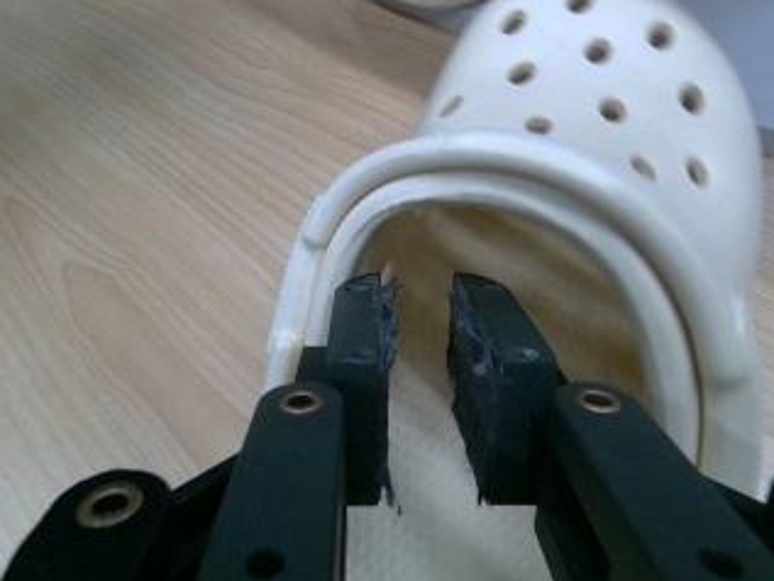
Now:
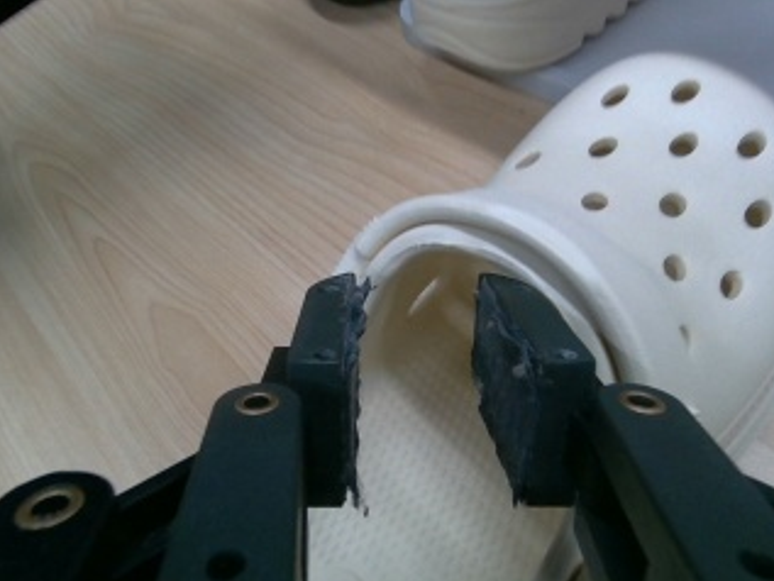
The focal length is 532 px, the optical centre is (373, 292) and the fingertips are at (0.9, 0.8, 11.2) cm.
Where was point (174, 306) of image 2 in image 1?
[89, 265]
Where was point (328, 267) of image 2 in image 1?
[251, 221]
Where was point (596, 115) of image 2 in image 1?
[503, 44]
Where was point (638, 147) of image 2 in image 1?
[557, 64]
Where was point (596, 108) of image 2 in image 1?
[500, 37]
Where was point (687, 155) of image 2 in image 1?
[605, 60]
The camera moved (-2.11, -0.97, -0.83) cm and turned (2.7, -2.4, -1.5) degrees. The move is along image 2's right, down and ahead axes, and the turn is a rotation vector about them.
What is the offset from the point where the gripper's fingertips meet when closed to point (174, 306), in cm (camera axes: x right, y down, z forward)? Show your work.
Match in image 1: (89, 265)
Lens distortion: small
Without the rotation = (89, 265) rotated by (-2.7, 2.4, 1.5) degrees = (118, 283)
Shift in x = 118 − 174 = -56 px
Pixels from centre = 118 − 373 = -255 px
Depth = (focal length × move right − pixels from centre × move ahead) / shift = (532 × (-2.11) − (-255) × (-0.83)) / (-56) = (-1122.52 − 211.65) / (-56) = -1334.17 / (-56) = 23.8 cm
Right of the camera = (x − centre x) × depth / focal length = (174 − 373) × 23.8 / 532 = -8.9 cm
Down from the camera = (y − centre y) × depth / focal length = (306 − 292) × 23.8 / 532 = 0.6 cm
Offset = (right, down, depth) − fingertips = (-8.9, 0.6, 23.8) − (0.9, 0.8, 11.2) = (-9.8, -0.2, 12.6) cm
Between the fingers? no
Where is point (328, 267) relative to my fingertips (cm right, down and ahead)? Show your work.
Match in image 1: (251, 221)
Lens distortion: small
Without the rotation = (251, 221) rotated by (-2.7, 2.4, 1.5) degrees = (276, 244)
Shift in x = 276 − 328 = -52 px
Pixels from centre = 276 − 373 = -97 px
Depth = (focal length × move right − pixels from centre × move ahead) / shift = (532 × (-2.11) − (-97) × (-0.83)) / (-52) = (-1122.52 − 80.51) / (-52) = -1203.03 / (-52) = 23.1 cm
Right of the camera = (x − centre x) × depth / focal length = (328 − 373) × 23.1 / 532 = -2.0 cm
Down from the camera = (y − centre y) × depth / focal length = (267 − 292) × 23.1 / 532 = -1.1 cm
Offset = (right, down, depth) − fingertips = (-2.0, -1.1, 23.1) − (0.9, 0.8, 11.2) = (-2.9, -1.9, 11.9) cm
Between the fingers? no
